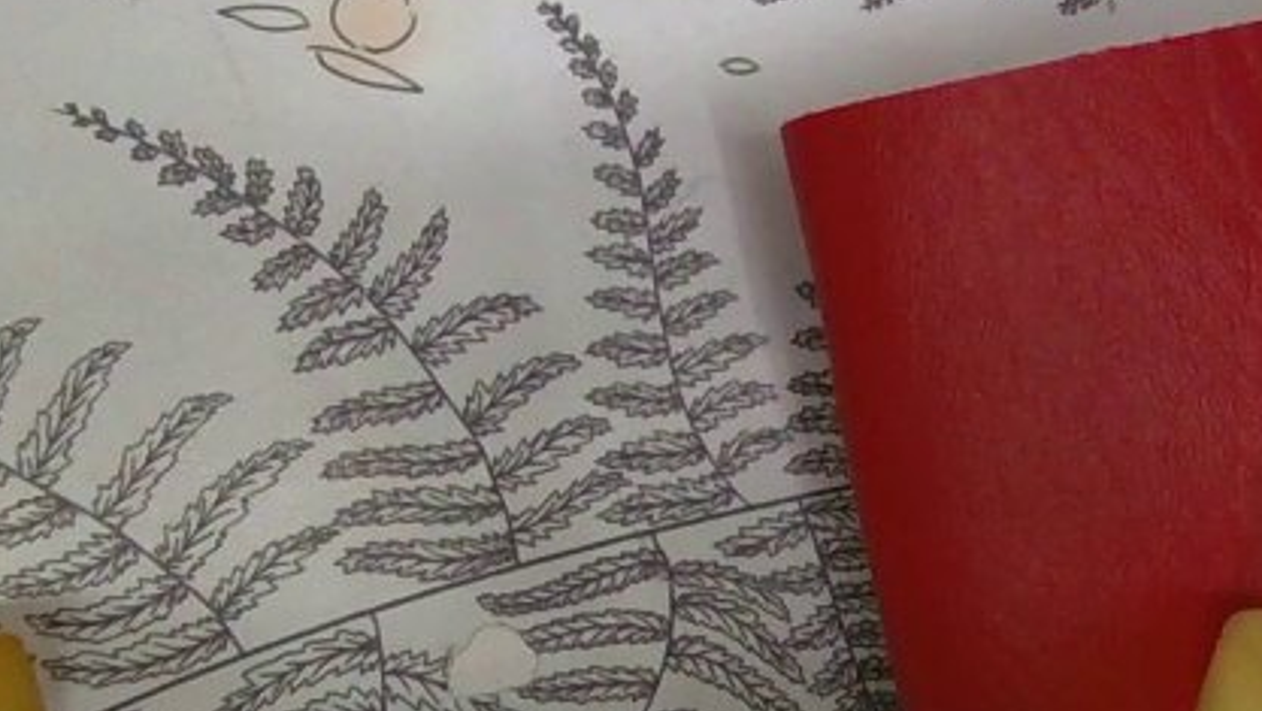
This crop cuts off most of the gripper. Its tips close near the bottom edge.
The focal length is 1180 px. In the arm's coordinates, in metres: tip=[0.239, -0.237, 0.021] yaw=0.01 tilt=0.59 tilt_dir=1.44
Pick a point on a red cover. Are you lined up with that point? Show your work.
Red cover: at (1193, 310)
Going straight down, the gripper lands at: (615, 658)
Offset right in the image ≈ 0.045 m
Offset up in the image ≈ 0.030 m
Image right, in the arm's axes = (cos(yaw), sin(yaw)) = (cos(0.01), sin(0.01)) = (1.000, 0.010)
Image up, in the arm's axes = (-sin(yaw), cos(yaw)) = (-0.010, 1.000)
Move = offset right · image right + offset up · image up = 0.045 · (1.000, 0.010) + 0.030 · (-0.010, 1.000) = (0.045, 0.030) m
Goal = tip + move = (0.239, -0.237) + (0.045, 0.030) = (0.284, -0.207) m
Distance to move = √(0.045² + 0.030²) = 0.054 m
Lined up (within 0.02 m)? 0.054 ≥ 0.02, so no
